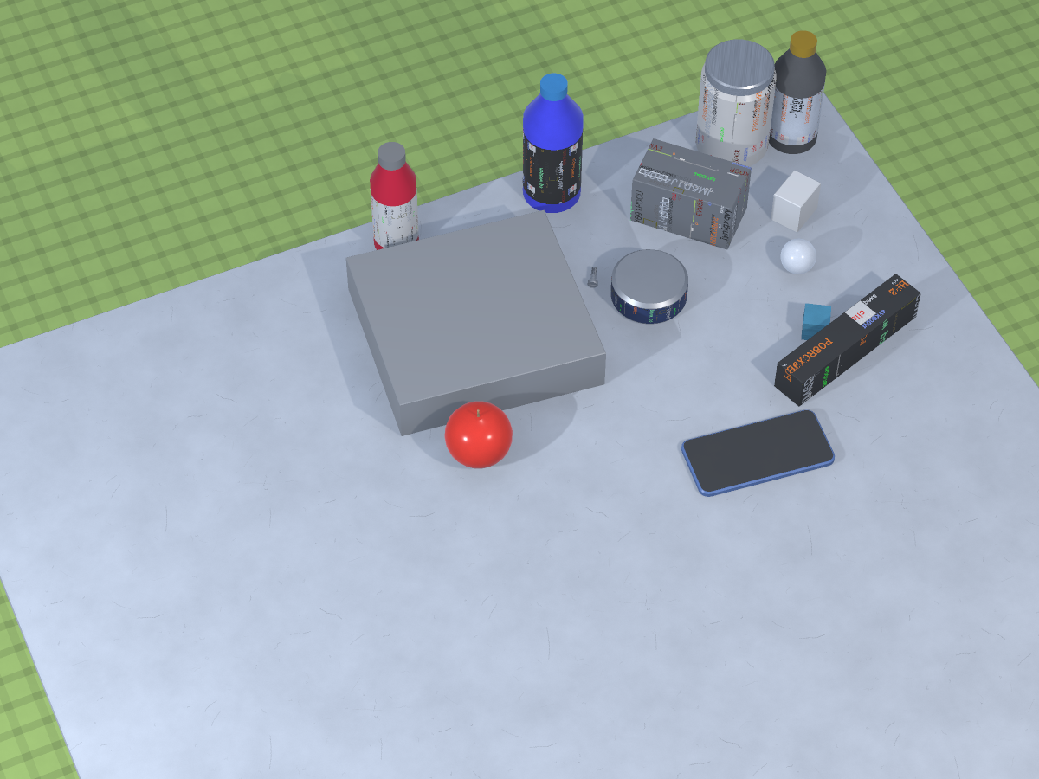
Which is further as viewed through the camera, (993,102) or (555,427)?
(993,102)

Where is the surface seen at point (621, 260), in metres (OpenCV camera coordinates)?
(0.113, -0.142, 2.804)

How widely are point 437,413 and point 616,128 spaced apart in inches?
50.82

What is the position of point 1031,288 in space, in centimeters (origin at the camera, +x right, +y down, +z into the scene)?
(74.7, -14.7, 369.6)

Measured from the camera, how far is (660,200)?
2.839m

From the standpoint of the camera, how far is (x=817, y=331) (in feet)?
9.083

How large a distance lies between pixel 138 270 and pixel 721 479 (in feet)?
4.370

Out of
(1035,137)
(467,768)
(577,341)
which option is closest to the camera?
(467,768)

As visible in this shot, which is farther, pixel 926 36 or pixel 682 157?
pixel 926 36

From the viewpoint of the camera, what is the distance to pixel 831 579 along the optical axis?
102.15 inches

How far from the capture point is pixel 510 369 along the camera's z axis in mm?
2686

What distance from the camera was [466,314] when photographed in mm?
2730

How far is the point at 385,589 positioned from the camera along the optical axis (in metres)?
2.585

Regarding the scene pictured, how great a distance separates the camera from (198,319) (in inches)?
110.13

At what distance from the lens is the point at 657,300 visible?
2770 mm

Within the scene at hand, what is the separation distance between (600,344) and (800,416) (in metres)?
0.228

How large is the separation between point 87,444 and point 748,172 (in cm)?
79.0

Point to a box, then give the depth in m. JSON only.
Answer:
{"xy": [690, 194], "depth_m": 2.817}

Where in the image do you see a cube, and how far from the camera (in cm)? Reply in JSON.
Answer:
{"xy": [815, 319], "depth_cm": 276.3}
